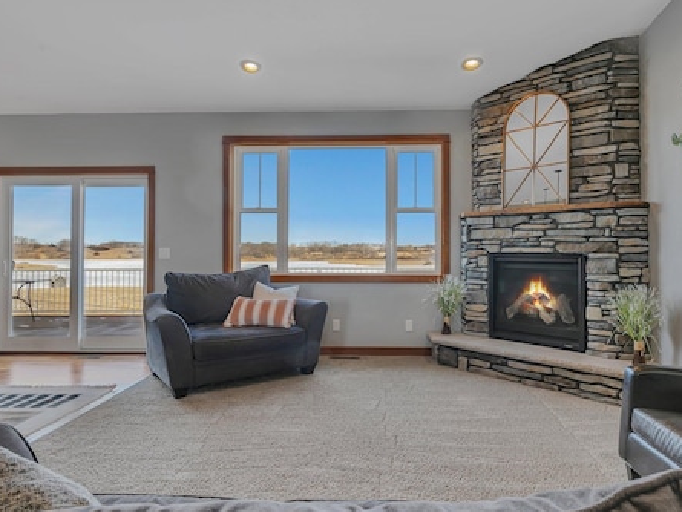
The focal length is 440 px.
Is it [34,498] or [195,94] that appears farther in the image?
[195,94]

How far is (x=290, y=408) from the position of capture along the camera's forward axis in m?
3.01

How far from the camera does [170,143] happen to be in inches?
187

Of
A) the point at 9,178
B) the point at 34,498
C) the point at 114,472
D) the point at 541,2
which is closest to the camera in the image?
the point at 34,498

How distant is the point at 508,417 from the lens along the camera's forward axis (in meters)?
2.80

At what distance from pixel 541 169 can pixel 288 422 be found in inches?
116

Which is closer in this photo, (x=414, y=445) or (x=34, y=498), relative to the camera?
(x=34, y=498)

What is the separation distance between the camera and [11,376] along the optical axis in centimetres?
399

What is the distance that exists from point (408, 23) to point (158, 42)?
77.4 inches

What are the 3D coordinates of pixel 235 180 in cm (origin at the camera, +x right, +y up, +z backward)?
(-114, 82, -477)

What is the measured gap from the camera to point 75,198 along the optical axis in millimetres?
4870

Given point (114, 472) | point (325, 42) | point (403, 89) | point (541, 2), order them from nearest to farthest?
point (114, 472)
point (541, 2)
point (325, 42)
point (403, 89)

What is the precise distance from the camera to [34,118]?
15.8 feet

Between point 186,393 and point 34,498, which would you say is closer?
point 34,498

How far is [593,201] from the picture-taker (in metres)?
3.42

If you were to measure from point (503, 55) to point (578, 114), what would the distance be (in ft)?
2.58

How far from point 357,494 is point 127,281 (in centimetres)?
396

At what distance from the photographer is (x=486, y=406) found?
118 inches

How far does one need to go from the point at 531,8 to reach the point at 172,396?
380cm

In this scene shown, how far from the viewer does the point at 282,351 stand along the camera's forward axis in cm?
368

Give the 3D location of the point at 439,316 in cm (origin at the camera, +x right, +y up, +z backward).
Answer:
(103, -63, -449)

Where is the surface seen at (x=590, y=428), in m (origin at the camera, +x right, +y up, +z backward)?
(1.54, -1.06, -2.62)

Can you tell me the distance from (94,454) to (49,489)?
2140 millimetres
